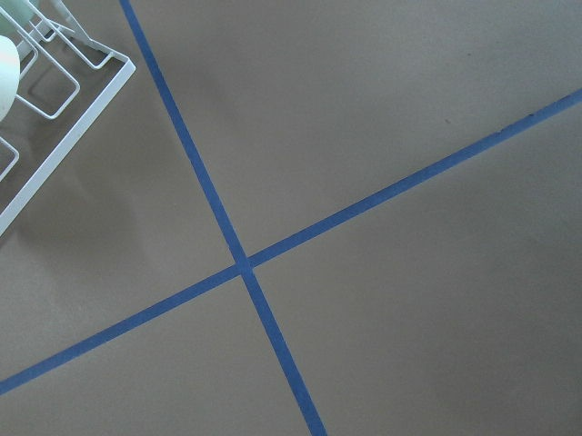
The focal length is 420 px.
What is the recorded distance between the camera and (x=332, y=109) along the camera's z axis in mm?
374

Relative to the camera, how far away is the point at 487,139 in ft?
1.13

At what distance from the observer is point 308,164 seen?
35.9 cm

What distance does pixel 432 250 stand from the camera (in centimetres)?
32.0

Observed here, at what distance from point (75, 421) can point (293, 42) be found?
0.37m

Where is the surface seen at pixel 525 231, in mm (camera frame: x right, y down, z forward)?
(174, 8, 315)

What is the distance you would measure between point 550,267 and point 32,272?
16.26 inches

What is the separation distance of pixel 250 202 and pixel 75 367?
18.8cm

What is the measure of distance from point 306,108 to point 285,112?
1.9 centimetres

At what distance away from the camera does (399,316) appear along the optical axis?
1.008 ft

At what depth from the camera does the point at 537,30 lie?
1.220 feet

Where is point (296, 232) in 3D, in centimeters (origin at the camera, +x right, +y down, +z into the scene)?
(0.4, 0.9, 34.0)

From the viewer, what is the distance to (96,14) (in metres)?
0.46

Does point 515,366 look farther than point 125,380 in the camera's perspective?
No

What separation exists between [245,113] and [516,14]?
0.853 feet

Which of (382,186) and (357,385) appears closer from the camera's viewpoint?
(357,385)

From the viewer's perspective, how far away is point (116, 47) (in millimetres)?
436

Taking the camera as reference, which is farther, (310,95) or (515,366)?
(310,95)

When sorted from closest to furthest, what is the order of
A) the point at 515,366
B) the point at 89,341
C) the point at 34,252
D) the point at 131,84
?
the point at 515,366 < the point at 89,341 < the point at 34,252 < the point at 131,84

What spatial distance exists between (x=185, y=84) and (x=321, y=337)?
0.877ft

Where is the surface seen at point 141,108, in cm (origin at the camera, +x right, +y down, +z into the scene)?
(-14.3, -10.7, 40.4)

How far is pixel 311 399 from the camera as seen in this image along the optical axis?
0.30 metres

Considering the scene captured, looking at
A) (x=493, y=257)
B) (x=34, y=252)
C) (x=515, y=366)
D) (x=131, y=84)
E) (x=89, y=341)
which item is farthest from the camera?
(x=131, y=84)
